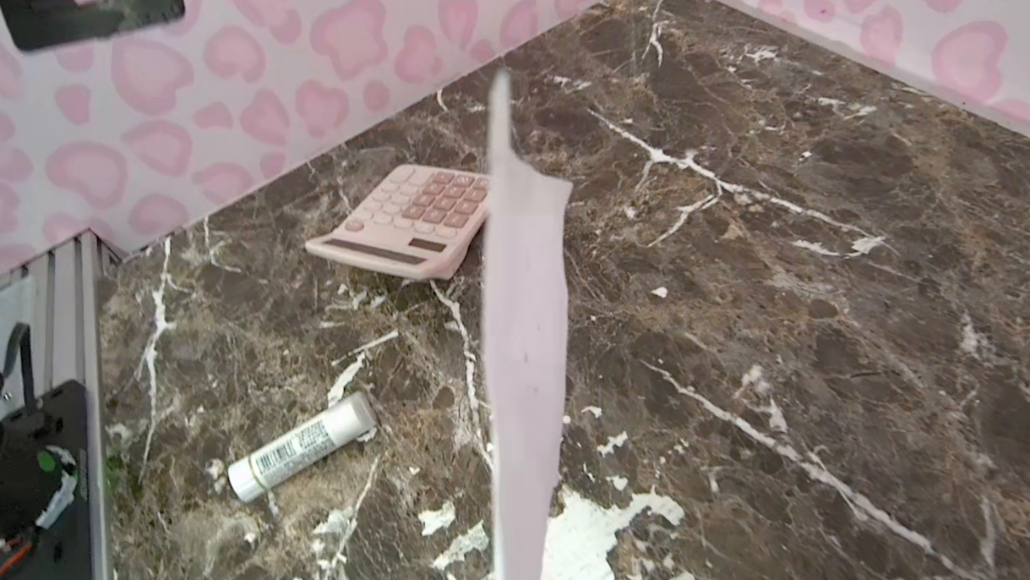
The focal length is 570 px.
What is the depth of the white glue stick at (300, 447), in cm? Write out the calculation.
Physical size ≈ 9.8 cm
Edges: (232, 487), (369, 408)
Size in the image = √((369 - 232)² + (487 - 408)²) = 158 px
Distance = focal length · physical size / size in the image = 570 · 9.8 / 158 = 35.4 cm
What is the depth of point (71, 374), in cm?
49.7
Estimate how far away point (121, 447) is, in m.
0.437
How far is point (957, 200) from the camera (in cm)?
39.9
